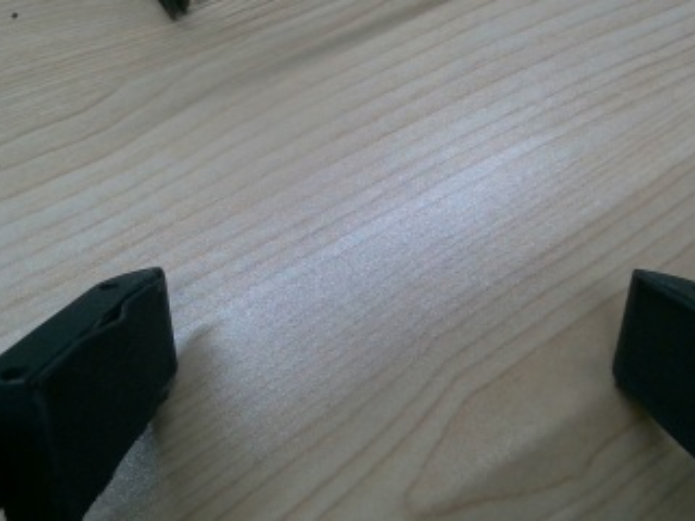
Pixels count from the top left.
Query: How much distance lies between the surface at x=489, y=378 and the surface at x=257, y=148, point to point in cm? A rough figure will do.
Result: 8 centimetres
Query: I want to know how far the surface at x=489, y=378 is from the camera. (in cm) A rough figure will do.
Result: 10 centimetres
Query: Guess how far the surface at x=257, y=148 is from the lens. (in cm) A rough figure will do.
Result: 12 centimetres
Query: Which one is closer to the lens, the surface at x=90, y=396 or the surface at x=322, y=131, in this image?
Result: The surface at x=90, y=396
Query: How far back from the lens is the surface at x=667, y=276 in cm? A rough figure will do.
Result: 8 centimetres
